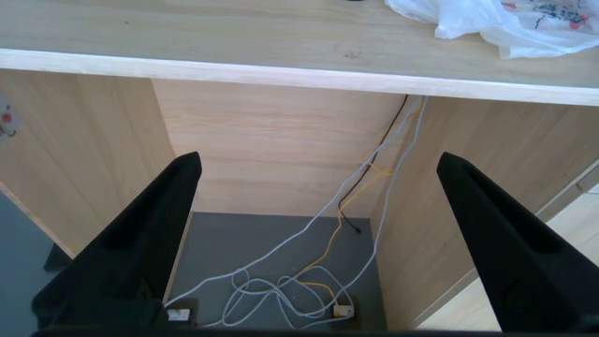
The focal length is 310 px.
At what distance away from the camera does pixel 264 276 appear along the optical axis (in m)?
1.111

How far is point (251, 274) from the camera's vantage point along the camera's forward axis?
1.113m

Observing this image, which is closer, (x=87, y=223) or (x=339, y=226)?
(x=87, y=223)

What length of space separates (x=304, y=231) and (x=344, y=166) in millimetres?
331

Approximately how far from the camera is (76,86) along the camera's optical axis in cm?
54.9

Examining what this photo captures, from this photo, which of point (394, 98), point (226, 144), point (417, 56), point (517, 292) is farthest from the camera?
point (226, 144)

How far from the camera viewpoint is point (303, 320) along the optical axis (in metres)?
1.032

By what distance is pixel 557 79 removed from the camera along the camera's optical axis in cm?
27.5

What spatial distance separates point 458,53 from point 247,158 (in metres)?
0.810

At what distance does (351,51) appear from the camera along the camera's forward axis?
0.957 feet

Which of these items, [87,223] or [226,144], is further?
[226,144]

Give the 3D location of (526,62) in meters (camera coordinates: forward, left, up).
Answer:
(0.296, -0.216, 0.105)

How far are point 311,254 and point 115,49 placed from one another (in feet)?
3.348

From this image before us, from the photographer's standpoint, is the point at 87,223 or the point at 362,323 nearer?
the point at 87,223

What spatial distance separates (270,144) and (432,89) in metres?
0.755

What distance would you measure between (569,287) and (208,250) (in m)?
1.189

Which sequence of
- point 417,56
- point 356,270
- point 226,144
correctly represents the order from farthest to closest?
point 356,270, point 226,144, point 417,56

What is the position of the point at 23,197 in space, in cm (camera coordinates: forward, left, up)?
(45.6, 40.5, -3.6)

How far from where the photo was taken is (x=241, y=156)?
1.033 meters

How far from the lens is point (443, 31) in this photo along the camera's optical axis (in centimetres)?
32.2

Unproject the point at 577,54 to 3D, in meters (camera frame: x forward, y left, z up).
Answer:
(0.317, -0.281, 0.119)

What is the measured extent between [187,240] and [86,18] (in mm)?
1003

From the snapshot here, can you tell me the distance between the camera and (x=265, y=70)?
0.254 metres
